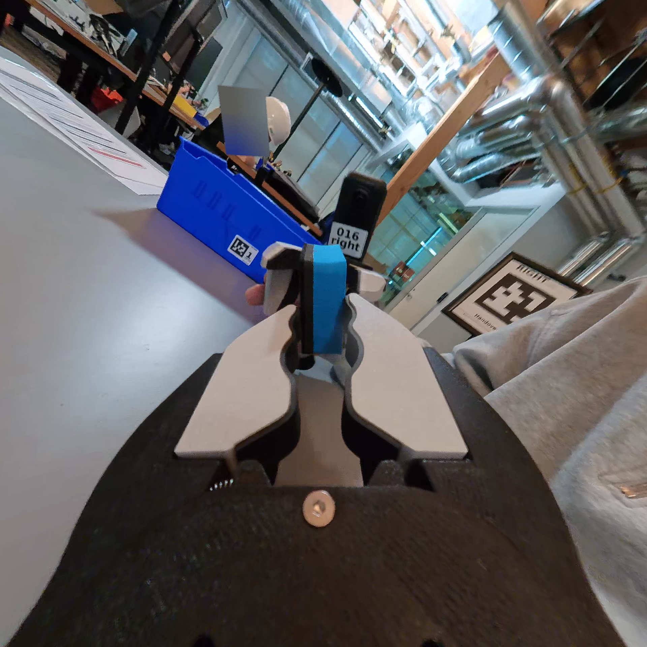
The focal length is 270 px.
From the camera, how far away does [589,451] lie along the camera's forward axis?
221 mm

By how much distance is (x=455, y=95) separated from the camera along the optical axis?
10.819 ft

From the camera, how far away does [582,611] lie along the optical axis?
0.136 ft

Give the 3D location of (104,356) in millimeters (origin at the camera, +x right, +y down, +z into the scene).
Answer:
(-133, 20, 164)

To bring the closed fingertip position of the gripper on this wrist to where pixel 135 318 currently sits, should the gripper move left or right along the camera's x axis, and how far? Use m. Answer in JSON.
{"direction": "left", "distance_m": 0.141}

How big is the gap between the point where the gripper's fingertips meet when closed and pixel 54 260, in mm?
200

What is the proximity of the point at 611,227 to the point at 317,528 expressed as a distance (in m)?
3.634

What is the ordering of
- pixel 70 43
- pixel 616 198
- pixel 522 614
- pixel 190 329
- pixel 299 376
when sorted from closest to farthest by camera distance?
1. pixel 522 614
2. pixel 190 329
3. pixel 299 376
4. pixel 70 43
5. pixel 616 198

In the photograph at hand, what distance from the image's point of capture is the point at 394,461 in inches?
2.41

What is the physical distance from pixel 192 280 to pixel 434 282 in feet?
12.784

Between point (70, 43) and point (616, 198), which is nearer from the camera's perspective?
point (70, 43)

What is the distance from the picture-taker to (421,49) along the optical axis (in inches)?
140.81

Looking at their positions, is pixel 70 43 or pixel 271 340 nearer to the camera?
pixel 271 340

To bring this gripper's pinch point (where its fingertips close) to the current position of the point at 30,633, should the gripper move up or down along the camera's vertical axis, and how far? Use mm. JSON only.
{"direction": "down", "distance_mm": 55}

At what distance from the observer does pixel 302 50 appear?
4.966 meters

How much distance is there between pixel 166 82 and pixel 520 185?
14.476 feet

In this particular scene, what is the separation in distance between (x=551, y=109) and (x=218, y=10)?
2.243 meters

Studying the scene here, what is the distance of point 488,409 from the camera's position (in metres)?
0.074

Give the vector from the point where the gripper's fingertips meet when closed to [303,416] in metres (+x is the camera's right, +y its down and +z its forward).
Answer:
(-0.017, 0.097, 0.112)

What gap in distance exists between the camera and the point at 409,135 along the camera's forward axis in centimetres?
379.0

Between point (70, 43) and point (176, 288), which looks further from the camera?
point (70, 43)

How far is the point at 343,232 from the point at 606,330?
0.931 ft

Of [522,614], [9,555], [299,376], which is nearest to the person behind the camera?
[522,614]

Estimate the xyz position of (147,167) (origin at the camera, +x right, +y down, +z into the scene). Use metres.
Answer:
(-0.337, -0.298, 0.519)

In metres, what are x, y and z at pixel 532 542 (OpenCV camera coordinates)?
(0.038, 0.039, 0.049)

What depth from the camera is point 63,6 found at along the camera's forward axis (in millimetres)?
1785

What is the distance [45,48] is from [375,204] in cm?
676.8
